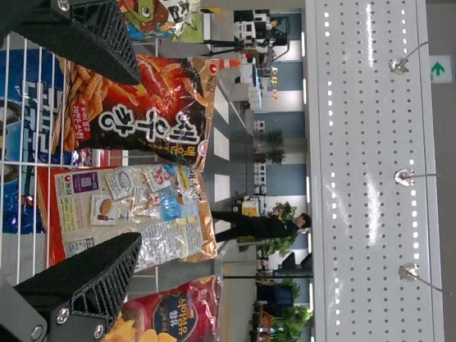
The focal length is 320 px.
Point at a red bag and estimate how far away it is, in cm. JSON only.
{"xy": [184, 311], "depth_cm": 47.4}
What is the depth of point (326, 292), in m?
0.48
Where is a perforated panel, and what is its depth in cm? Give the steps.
Position in the image: (353, 168)
Endpoints: (311, 161), (435, 156)
Span in pixels = √((435 - 311)² + (161 - 156)²) = 124 px
Physical span ≈ 19.0 cm
Distance from the camera = focal length × physical span / span in pixels = 320 × 19.0 / 124 = 49.0 cm
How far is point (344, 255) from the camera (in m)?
0.48
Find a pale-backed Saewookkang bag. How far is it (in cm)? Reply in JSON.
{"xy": [123, 205], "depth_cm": 43.2}
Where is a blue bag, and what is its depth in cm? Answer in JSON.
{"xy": [19, 85], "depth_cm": 45.1}
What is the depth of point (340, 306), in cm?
48.0
